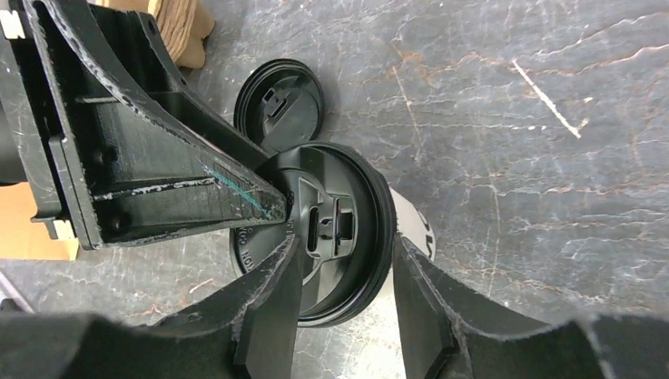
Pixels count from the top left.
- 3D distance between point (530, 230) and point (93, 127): 0.235 meters.
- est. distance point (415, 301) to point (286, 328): 0.037 meters.
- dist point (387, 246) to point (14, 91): 0.155 meters.
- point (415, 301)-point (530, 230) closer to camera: Point (415, 301).
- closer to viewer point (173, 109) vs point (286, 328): Point (286, 328).
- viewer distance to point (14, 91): 0.153 meters.
